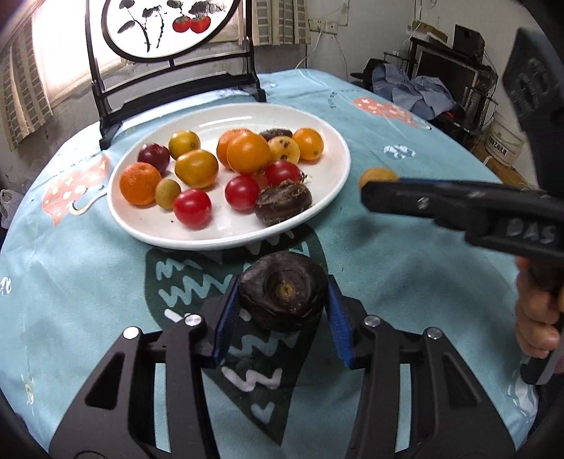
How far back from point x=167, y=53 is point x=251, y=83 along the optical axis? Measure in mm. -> 113
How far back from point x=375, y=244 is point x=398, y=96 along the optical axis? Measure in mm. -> 635
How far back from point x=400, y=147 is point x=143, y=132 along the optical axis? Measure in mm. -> 63
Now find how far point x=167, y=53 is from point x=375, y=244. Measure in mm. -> 492
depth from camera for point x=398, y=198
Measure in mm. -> 99
